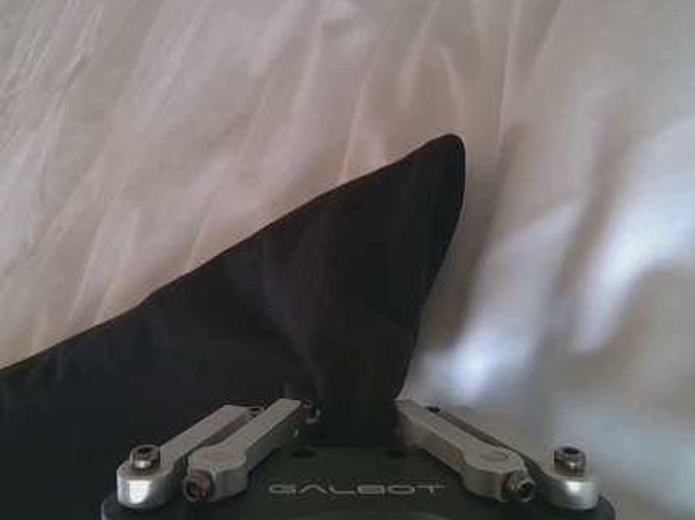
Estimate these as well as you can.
The dark cloth seen at [151, 391] appears at a camera distance of 0.280 m.
The spot at pixel [606, 214] appears at a camera distance of 0.191 m.
The spot at pixel [70, 83] appears at a camera distance of 0.632 m.
